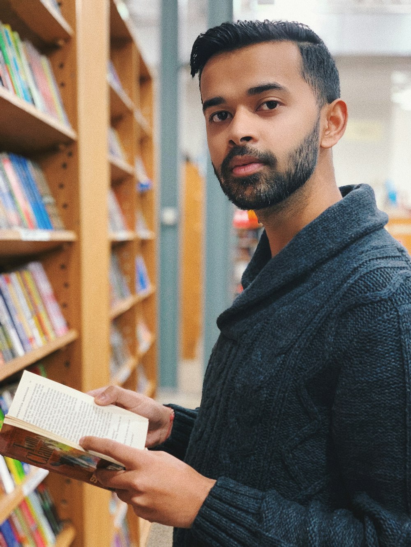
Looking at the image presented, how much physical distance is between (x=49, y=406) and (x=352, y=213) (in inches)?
25.0

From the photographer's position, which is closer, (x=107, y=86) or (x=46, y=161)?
(x=46, y=161)

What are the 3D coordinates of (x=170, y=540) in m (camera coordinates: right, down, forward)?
(-0.08, 0.61, 1.11)

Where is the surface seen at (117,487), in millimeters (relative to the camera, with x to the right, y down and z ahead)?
(-142, 345, 785)

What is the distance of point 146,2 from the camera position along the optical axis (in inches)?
226

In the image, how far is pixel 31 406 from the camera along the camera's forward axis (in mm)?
857

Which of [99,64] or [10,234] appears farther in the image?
[99,64]

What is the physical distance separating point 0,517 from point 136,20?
248 inches

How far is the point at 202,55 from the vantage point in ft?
3.18

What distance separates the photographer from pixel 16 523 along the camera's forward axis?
1.40 meters

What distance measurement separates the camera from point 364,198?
0.87 meters

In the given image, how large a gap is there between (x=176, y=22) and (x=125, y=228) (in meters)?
2.19

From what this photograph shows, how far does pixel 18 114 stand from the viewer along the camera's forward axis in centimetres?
140

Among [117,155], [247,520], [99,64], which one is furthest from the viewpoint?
[117,155]

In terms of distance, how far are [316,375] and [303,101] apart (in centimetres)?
49

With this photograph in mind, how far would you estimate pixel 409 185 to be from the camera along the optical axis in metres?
6.50

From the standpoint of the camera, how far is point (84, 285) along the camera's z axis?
1820mm

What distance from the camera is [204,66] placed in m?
0.98

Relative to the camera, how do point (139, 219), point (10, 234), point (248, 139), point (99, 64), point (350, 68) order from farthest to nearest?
point (350, 68) > point (139, 219) > point (99, 64) > point (10, 234) > point (248, 139)

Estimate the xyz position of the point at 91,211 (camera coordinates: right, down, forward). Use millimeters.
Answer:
(-448, -241, 1912)

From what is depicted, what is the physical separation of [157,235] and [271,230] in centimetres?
343

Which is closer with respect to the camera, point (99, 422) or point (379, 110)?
point (99, 422)

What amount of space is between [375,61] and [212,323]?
161 inches
